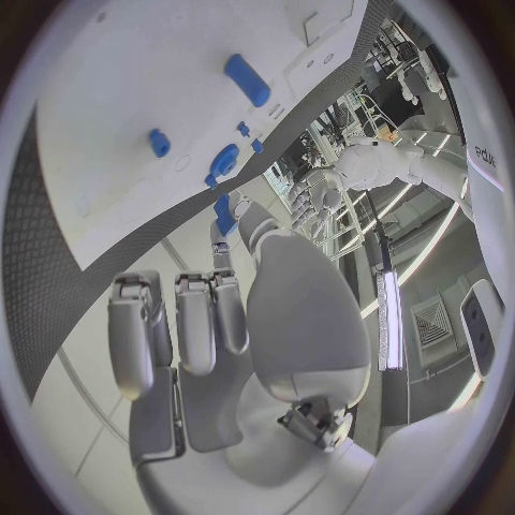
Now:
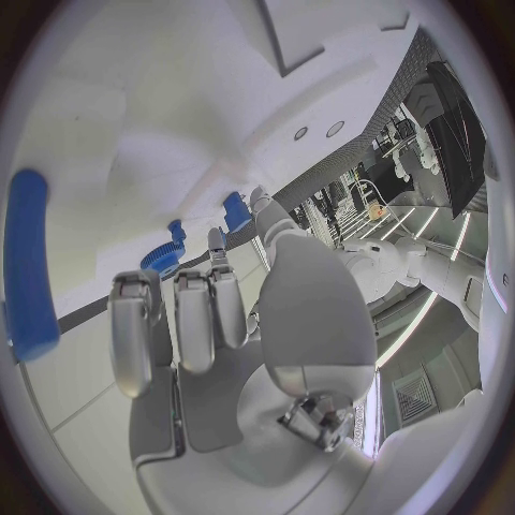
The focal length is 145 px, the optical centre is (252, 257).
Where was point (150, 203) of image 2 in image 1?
[240, 102]
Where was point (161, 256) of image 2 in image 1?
[228, 152]
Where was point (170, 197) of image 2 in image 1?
[247, 101]
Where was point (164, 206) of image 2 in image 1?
[243, 106]
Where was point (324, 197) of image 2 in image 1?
[330, 119]
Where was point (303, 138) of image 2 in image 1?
[311, 67]
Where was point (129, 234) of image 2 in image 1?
[221, 124]
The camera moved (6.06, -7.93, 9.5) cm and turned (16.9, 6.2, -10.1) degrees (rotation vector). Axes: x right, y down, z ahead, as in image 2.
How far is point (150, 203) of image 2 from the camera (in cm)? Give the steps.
In image 1: (240, 102)
Lens distortion: too large to triangulate
Depth by eye ≈ 8.2 cm
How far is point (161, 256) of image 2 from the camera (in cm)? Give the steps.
In image 1: (228, 152)
Lens distortion: too large to triangulate
Depth by eye ≈ 14.9 cm
